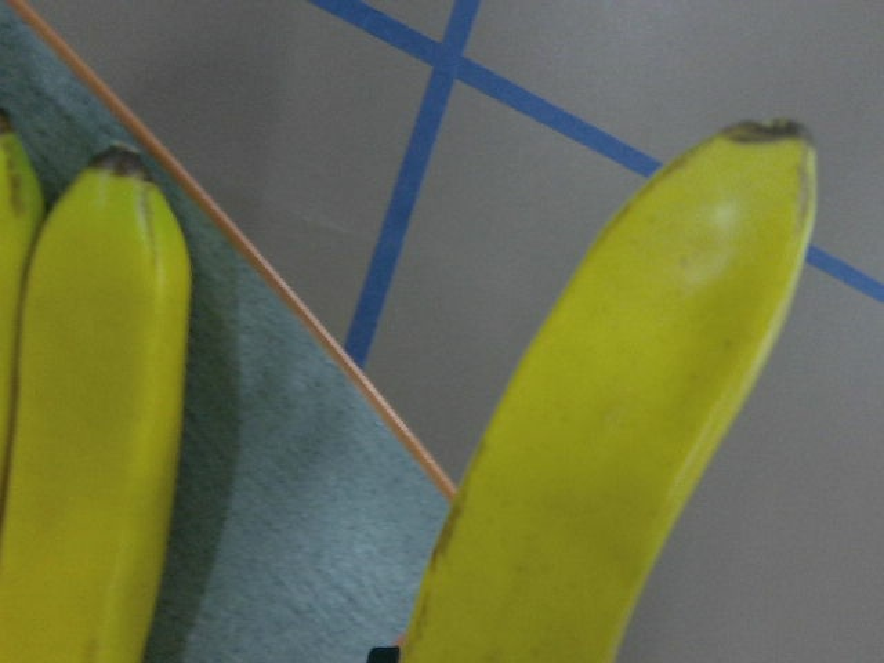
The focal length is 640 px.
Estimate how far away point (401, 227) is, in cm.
25.8
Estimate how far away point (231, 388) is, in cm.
19.0
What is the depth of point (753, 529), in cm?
33.0
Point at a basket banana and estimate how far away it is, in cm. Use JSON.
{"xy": [637, 373], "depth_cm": 10.6}
